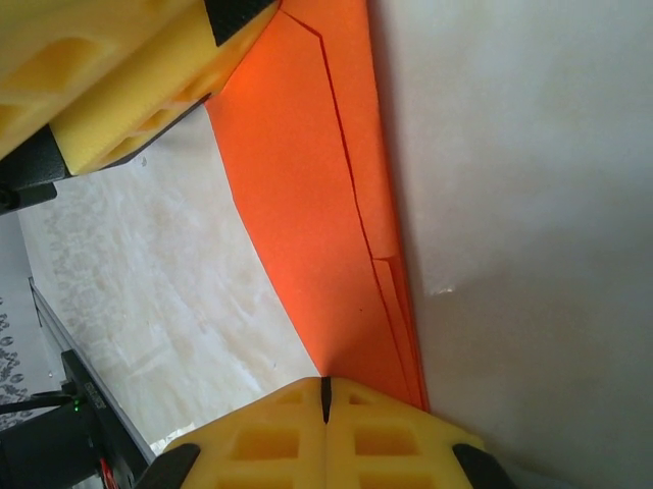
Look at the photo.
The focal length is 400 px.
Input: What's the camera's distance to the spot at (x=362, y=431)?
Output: 7.0 centimeters
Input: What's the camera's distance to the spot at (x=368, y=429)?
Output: 7.0 centimeters
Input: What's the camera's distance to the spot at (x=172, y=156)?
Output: 13.3 centimeters
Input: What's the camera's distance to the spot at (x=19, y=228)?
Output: 51.7 centimeters
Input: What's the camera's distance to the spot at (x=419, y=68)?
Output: 6.3 centimeters
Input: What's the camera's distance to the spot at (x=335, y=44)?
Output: 6.9 centimeters
